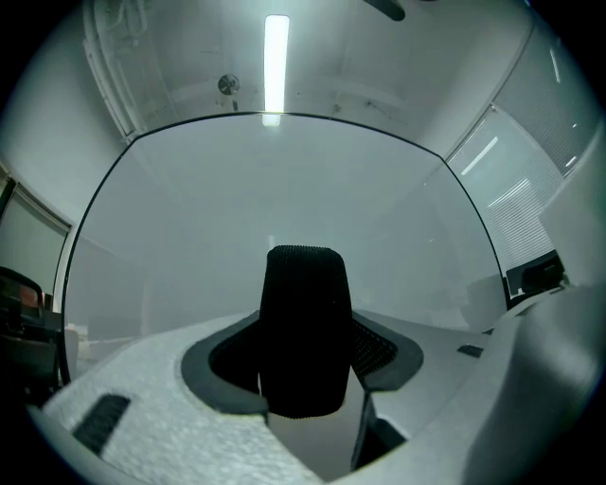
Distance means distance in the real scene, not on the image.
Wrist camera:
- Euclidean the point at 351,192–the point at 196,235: 23.4 cm.
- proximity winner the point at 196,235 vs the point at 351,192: The point at 196,235.
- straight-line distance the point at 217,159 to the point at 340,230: 23.7 cm.
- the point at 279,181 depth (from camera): 20.4 cm.
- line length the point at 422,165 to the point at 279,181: 44.6 cm.
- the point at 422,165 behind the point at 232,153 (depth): 11.8 cm.
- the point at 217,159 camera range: 20.6 cm.
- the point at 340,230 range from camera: 19.1 cm.
